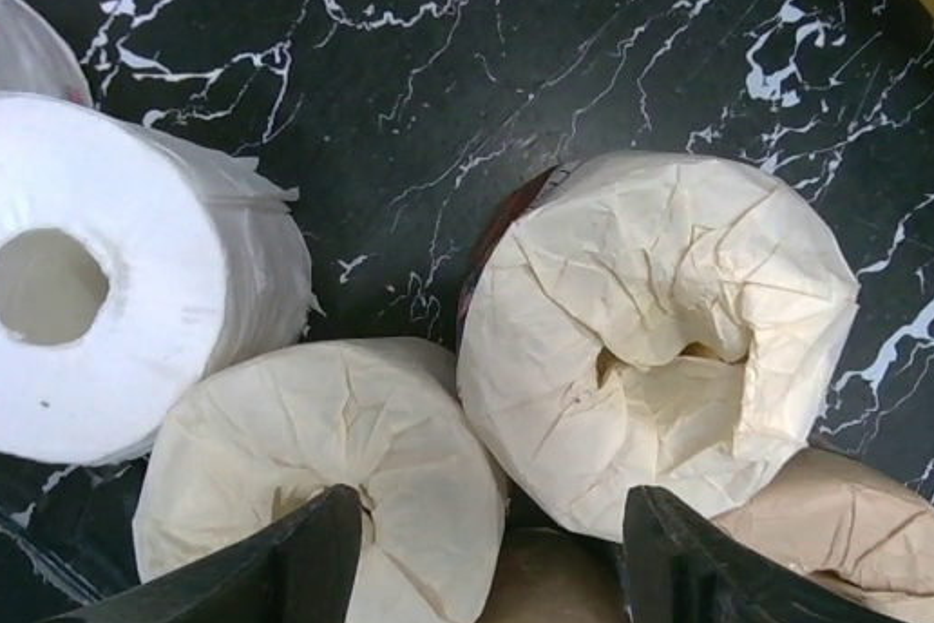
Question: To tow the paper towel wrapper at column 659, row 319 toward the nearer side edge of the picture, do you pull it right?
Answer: yes

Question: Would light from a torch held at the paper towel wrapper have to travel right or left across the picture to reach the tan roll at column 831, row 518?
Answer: right

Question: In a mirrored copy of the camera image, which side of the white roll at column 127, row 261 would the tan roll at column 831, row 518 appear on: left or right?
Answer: left

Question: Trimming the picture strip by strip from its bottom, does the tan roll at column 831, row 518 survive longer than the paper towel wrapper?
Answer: no

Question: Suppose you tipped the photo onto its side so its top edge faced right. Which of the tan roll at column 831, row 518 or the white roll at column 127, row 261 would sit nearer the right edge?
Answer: the white roll

